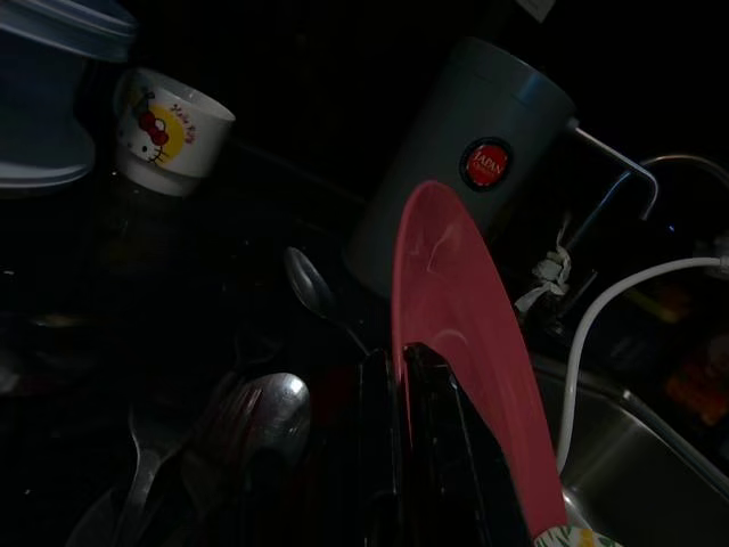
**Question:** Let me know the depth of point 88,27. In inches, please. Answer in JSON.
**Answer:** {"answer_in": 9.6}

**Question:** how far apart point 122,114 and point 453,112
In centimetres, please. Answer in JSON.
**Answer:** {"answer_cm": 27.0}

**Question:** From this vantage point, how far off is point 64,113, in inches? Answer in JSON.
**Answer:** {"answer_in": 12.9}

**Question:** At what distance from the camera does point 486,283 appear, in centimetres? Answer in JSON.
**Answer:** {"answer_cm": 23.2}

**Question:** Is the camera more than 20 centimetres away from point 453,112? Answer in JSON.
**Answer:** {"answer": true}

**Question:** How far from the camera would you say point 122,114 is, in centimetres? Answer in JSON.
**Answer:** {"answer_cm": 35.5}

